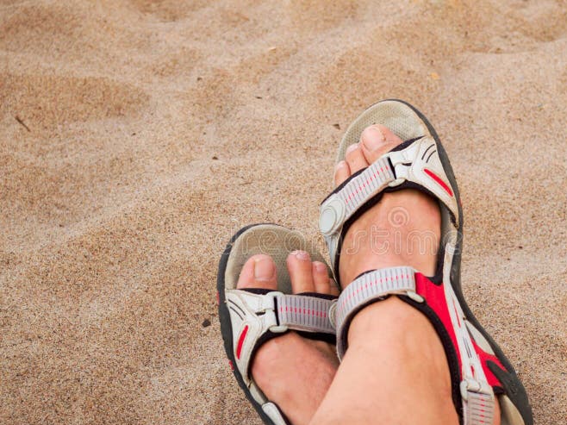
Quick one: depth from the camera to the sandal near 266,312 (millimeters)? approx. 721 mm
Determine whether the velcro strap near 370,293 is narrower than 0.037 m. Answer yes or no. yes
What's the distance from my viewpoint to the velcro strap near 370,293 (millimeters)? approx. 664 mm
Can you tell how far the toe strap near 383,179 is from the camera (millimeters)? approx. 762 mm
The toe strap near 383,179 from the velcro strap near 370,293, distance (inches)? approx. 5.3 in
